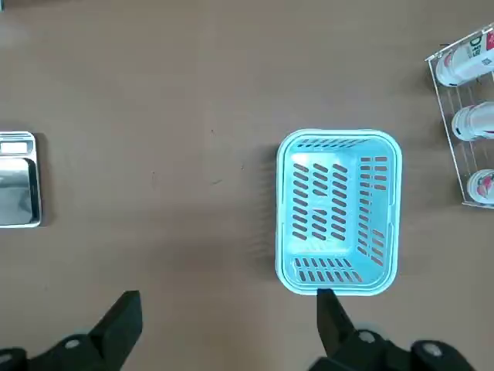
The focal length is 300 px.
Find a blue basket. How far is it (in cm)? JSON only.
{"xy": [337, 211], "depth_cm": 63.9}
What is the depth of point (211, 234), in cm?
65.2
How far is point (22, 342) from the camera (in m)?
0.684
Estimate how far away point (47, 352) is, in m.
0.097
